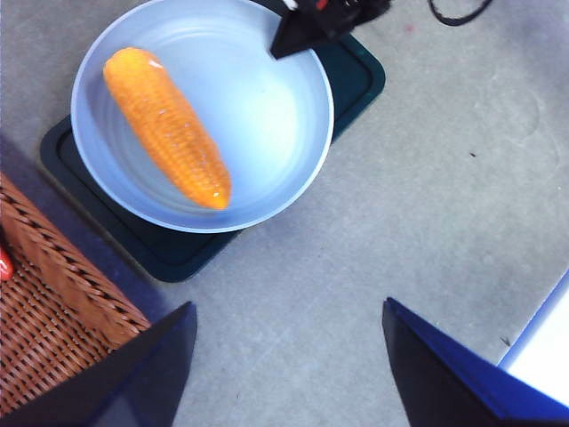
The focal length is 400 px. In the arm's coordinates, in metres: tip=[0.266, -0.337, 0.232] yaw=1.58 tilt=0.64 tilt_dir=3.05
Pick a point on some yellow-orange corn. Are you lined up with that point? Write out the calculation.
Yellow-orange corn: pixel (167, 127)
Going straight down, the gripper lands at: (274, 321)
Offset right in the picture ≈ -0.080 m
Offset up in the picture ≈ 0.137 m
Picture right, in the arm's axes = (cos(yaw), sin(yaw)) = (cos(1.58), sin(1.58)) = (-0.009, 1.000)
Picture up, in the arm's axes = (-sin(yaw), cos(yaw)) = (-1.000, -0.009)
Move = offset right × picture right + offset up × picture up = -0.080 × (-0.009, 1.000) + 0.137 × (-1.000, -0.009) = (-0.136, -0.081) m
Target = tip + move = (0.266, -0.337) + (-0.136, -0.081) = (0.130, -0.418) m
Length of the move = √((-0.136)² + (-0.081)²) = 0.158 m
Lined up (within 0.02 m)? 0.158 ≥ 0.02, so no
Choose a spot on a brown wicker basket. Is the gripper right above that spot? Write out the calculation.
Brown wicker basket: pixel (44, 311)
Going straight down, the gripper lands at: (274, 321)
Offset right in the picture ≈ -0.170 m
Offset up in the picture ≈ 0.009 m
Picture right, in the arm's axes = (cos(yaw), sin(yaw)) = (cos(1.58), sin(1.58)) = (-0.009, 1.000)
Picture up, in the arm's axes = (-sin(yaw), cos(yaw)) = (-1.000, -0.009)
Move = offset right × picture right + offset up × picture up = -0.170 × (-0.009, 1.000) + 0.009 × (-1.000, -0.009) = (-0.007, -0.170) m
Target = tip + move = (0.266, -0.337) + (-0.007, -0.170) = (0.259, -0.507) m
Length of the move = √((-0.007)² + (-0.170)²) = 0.170 m
Lined up (within 0.02 m)? 0.170 ≥ 0.02, so no
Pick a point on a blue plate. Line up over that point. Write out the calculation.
Blue plate: pixel (268, 116)
Going straight down, the gripper lands at: (274, 321)
Offset right in the picture ≈ -0.006 m
Offset up in the picture ≈ 0.175 m
Picture right, in the arm's axes = (cos(yaw), sin(yaw)) = (cos(1.58), sin(1.58)) = (-0.009, 1.000)
Picture up, in the arm's axes = (-sin(yaw), cos(yaw)) = (-1.000, -0.009)
Move = offset right × picture right + offset up × picture up = -0.006 × (-0.009, 1.000) + 0.175 × (-1.000, -0.009) = (-0.175, -0.008) m
Target = tip + move = (0.266, -0.337) + (-0.175, -0.008) = (0.091, -0.345) m
Length of the move = √((-0.175)² + (-0.008)²) = 0.175 m
Lined up to begin with (within 0.02 m)? 0.175 ≥ 0.02, so no
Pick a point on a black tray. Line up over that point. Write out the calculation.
Black tray: pixel (356, 80)
Going straight down, the gripper lands at: (274, 321)
Offset right in the picture ≈ 0.075 m
Offset up in the picture ≈ 0.215 m
Picture right, in the arm's axes = (cos(yaw), sin(yaw)) = (cos(1.58), sin(1.58)) = (-0.009, 1.000)
Picture up, in the arm's axes = (-sin(yaw), cos(yaw)) = (-1.000, -0.009)
Move = offset right × picture right + offset up × picture up = 0.075 × (-0.009, 1.000) + 0.215 × (-1.000, -0.009) = (-0.216, 0.073) m
Target = tip + move = (0.266, -0.337) + (-0.216, 0.073) = (0.050, -0.264) m
Length of the move = √((-0.216)² + 0.073²) = 0.228 m
Lined up to begin with (within 0.02 m)? 0.228 ≥ 0.02, so no
